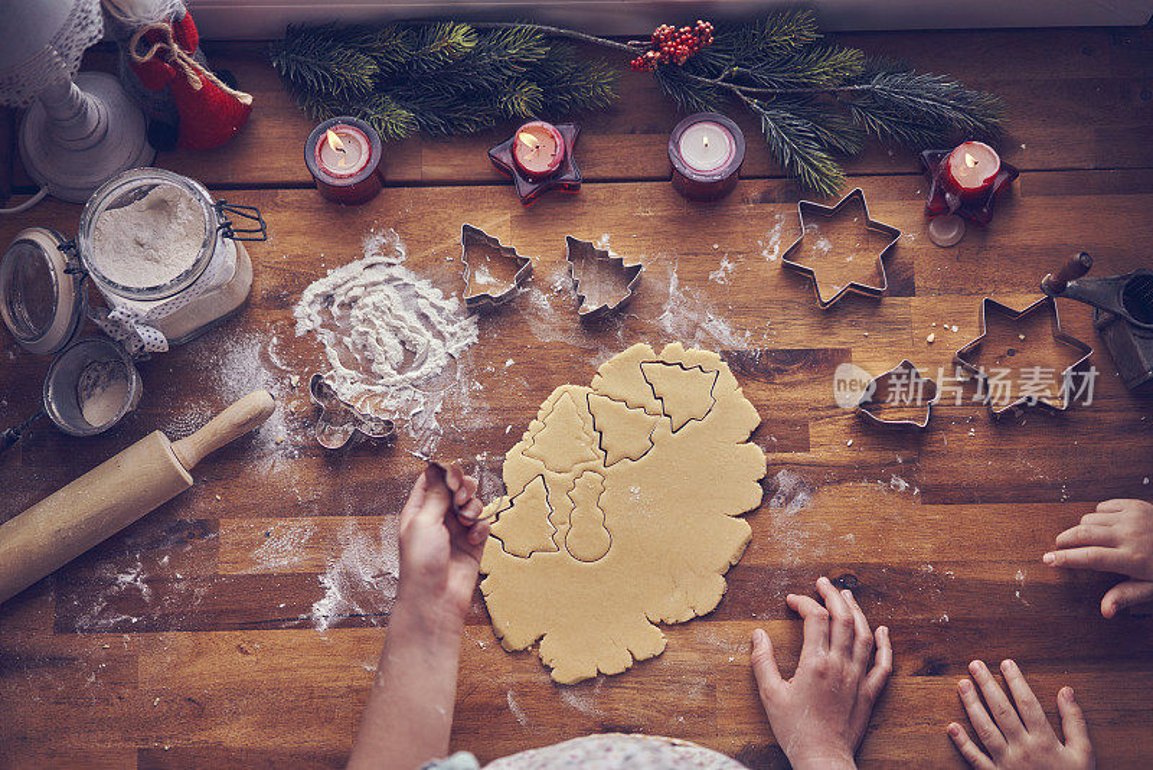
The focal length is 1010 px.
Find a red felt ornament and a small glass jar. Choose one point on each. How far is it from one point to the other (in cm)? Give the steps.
Red felt ornament: pixel (189, 84), depth ~ 66.2 cm
Small glass jar: pixel (189, 280), depth ~ 63.6 cm
Difference in the image plane ~ 13.2 cm
Depth difference = 66.2 - 63.6 = 2.6 cm
Distance = sqrt(difference in the image plane**2 + depth difference**2) = sqrt(13.2**2 + 2.6**2) = 13.5 cm
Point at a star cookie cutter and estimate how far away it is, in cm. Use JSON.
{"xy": [1058, 336], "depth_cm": 71.8}
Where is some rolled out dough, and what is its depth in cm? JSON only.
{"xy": [621, 511], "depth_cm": 70.1}
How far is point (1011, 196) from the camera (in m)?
0.73
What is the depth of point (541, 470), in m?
0.70
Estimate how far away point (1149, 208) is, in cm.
72.9
